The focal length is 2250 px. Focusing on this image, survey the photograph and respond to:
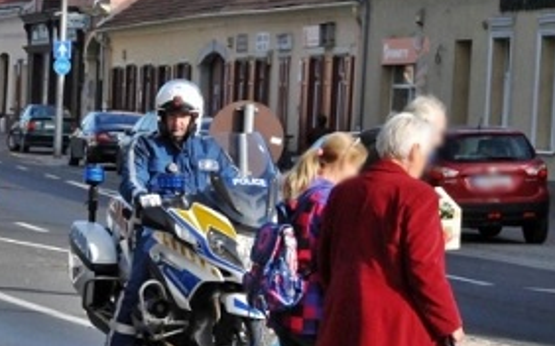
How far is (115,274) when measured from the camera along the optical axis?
13.9 metres

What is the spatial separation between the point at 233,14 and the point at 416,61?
12.9 metres

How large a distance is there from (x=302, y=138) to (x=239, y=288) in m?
43.7

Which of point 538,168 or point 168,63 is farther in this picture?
point 168,63

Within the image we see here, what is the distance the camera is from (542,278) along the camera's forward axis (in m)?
26.5

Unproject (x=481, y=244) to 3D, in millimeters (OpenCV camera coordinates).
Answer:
(2992, 1057, 33168)

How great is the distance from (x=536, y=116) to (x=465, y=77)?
386 cm

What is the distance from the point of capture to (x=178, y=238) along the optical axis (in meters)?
12.6

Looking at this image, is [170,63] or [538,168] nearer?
[538,168]

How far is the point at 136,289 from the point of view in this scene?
1287 cm

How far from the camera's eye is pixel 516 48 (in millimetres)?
43034

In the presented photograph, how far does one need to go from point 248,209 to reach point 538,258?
18428 mm

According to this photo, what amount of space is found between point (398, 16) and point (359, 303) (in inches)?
1584

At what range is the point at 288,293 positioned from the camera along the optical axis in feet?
32.5

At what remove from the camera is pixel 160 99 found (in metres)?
13.1

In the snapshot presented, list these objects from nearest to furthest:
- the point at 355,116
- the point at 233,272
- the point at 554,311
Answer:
the point at 233,272, the point at 554,311, the point at 355,116

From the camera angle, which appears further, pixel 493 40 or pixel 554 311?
pixel 493 40

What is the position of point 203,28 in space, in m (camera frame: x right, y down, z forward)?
(-2.07, -4.05, 63.02)

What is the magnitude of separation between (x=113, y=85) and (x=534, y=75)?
105 ft

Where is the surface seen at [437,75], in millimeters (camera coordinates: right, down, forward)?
(3301, -2004, 46548)

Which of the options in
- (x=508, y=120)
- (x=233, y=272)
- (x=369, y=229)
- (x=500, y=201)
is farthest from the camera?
(x=508, y=120)

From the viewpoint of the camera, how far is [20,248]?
25651 mm

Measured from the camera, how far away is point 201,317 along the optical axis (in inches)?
495
